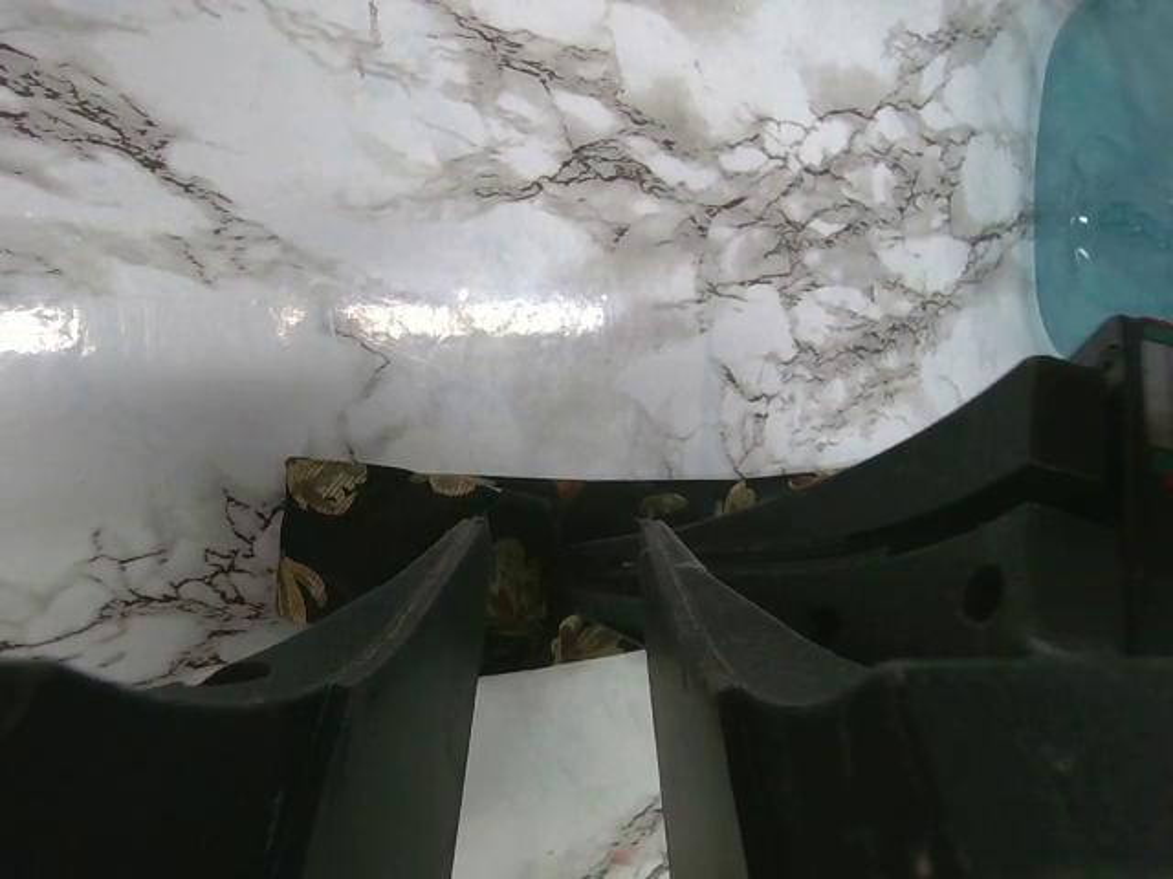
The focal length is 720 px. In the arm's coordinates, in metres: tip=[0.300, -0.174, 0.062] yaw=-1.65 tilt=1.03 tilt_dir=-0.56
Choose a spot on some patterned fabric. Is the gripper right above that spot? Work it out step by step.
Patterned fabric: at (360, 520)
Spot straight below the gripper: (470, 521)
Gap right in the image ≈ -0.028 m
Gap up in the image ≈ 0.002 m
Image right, in the arm's axes = (cos(yaw), sin(yaw)) = (cos(-1.65), sin(-1.65)) = (-0.079, -0.997)
Image up, in the arm's axes = (-sin(yaw), cos(yaw)) = (0.997, -0.079)
Move = gap right × image right + gap up × image up = -0.028 × (-0.079, -0.997) + 0.002 × (0.997, -0.079) = (0.004, 0.028) m
Goal = tip + move = (0.300, -0.174) + (0.004, 0.028) = (0.304, -0.146) m
Length of the move = √(0.004² + 0.028²) = 0.028 m
Lined up (within 0.02 m)? 0.028 ≥ 0.02, so no
